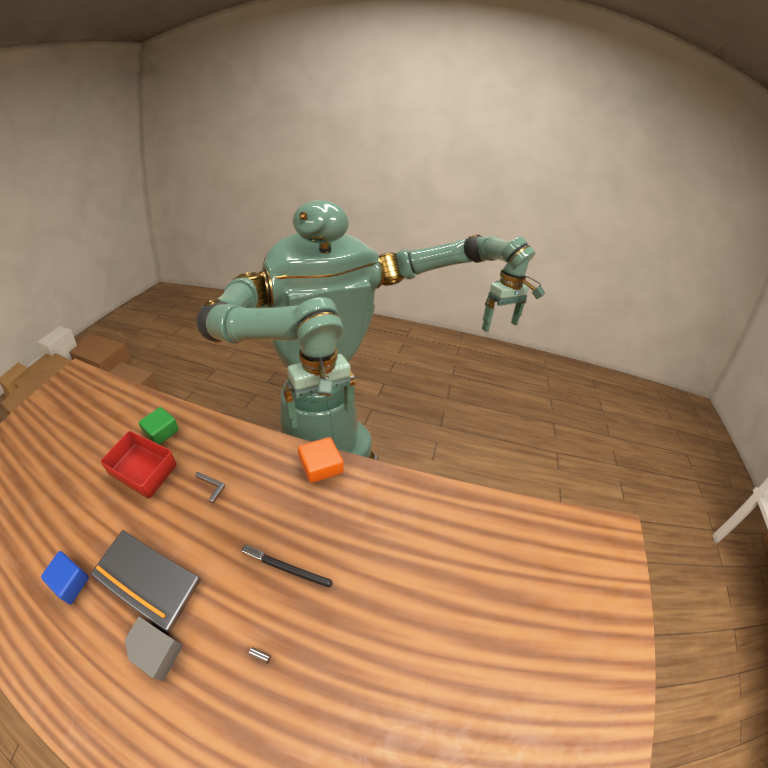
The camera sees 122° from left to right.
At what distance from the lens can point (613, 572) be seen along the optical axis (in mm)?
644

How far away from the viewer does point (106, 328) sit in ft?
9.40

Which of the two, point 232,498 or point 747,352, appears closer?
point 232,498

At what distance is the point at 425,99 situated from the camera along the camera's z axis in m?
2.07

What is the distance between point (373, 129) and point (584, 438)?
2730 millimetres

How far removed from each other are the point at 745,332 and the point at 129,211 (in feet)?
21.02

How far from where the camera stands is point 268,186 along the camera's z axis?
2.79 metres

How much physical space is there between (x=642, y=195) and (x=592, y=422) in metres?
1.79

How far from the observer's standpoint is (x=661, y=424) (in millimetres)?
2294

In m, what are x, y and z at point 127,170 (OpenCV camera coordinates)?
(-2.760, -2.297, 2.712)

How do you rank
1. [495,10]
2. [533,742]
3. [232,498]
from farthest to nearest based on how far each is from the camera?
1. [495,10]
2. [232,498]
3. [533,742]

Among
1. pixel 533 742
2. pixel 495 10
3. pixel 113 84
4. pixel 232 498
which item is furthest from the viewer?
pixel 113 84

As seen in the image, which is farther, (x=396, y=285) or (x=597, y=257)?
(x=396, y=285)

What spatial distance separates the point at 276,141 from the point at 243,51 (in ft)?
3.29

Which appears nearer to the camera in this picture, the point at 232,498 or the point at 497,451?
the point at 232,498

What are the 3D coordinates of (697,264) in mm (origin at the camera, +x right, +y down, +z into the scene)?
(2589, -987, 2071)

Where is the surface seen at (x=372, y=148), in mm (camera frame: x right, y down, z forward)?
(-90, -1834, 2402)

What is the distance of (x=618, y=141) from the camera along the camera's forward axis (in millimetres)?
1813

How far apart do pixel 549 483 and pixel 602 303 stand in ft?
5.54

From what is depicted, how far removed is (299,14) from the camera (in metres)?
1.76

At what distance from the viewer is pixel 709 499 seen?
1685 millimetres

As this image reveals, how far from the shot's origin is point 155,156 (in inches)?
110.08

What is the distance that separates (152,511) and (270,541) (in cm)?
31.0
